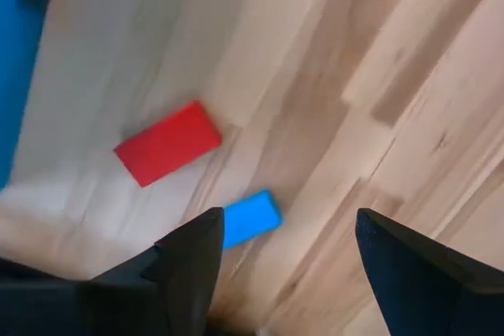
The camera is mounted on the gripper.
Counting pixel columns from the left edge, does the red block located at (x=169, y=143) come before the middle column? Yes.
Want the red block located at (x=169, y=143) closer to the image centre? Push it from which side, left or right? Left.
Sorting the red block located at (x=169, y=143) and the small blue block located at (x=250, y=217) by pixel row counted from the top, largest first, which ends up first in the list: the red block located at (x=169, y=143) or the small blue block located at (x=250, y=217)? The small blue block.
